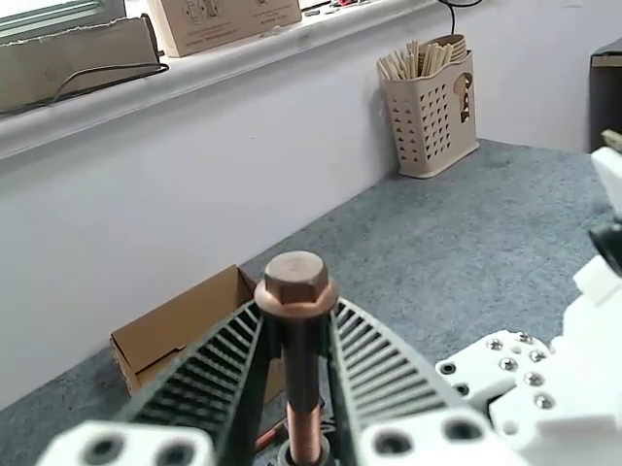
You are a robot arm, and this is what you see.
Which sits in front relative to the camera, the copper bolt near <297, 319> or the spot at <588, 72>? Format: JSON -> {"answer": "copper bolt near <297, 319>"}
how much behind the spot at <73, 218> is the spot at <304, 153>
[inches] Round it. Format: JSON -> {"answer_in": 6}
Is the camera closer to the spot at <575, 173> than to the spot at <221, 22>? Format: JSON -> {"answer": false}
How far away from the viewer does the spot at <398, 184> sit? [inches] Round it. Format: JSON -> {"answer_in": 28}
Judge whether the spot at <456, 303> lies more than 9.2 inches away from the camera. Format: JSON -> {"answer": true}
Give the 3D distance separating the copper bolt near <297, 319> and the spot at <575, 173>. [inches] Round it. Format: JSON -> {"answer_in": 25}
